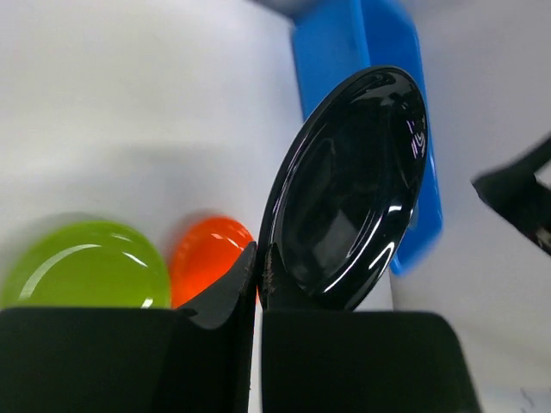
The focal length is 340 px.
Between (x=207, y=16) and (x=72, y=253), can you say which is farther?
(x=207, y=16)

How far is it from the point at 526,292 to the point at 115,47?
3.006ft

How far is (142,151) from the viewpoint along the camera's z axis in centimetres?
36.6

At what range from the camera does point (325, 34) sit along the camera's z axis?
564mm

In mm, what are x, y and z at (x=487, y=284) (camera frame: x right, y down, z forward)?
(509, 179, 803)

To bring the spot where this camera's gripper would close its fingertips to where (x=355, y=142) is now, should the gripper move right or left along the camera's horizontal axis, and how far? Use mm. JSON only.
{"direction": "right", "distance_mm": 48}

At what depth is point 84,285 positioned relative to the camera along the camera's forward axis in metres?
0.303

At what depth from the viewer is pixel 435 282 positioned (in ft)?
2.860

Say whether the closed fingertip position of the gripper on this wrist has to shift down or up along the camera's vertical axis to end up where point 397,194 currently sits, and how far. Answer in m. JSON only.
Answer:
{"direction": "up", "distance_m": 0.026}

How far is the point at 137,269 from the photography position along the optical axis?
13.42 inches

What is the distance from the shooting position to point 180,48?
1.377 ft

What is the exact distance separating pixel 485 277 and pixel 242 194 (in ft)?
2.172

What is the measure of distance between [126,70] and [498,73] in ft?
2.464

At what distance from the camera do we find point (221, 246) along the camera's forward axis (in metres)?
0.436

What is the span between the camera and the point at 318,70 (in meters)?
0.583

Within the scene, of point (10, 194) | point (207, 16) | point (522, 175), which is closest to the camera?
point (10, 194)

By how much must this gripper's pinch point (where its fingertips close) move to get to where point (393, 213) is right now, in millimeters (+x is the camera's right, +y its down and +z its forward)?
(79, -14, 61)

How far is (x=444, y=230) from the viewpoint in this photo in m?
0.837

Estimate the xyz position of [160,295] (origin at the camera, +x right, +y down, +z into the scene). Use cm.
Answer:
(-12.1, 9.0, 35.3)

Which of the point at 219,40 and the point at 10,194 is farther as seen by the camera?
the point at 219,40

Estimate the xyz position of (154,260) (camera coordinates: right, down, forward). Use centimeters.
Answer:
(-12.6, 5.3, 35.2)

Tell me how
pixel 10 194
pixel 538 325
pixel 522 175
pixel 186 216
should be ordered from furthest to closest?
pixel 538 325
pixel 186 216
pixel 522 175
pixel 10 194

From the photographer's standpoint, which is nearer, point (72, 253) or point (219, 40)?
point (72, 253)

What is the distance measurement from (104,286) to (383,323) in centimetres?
33.6

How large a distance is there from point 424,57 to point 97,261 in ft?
2.696

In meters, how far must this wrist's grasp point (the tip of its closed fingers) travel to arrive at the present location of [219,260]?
0.296

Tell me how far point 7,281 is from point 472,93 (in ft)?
2.886
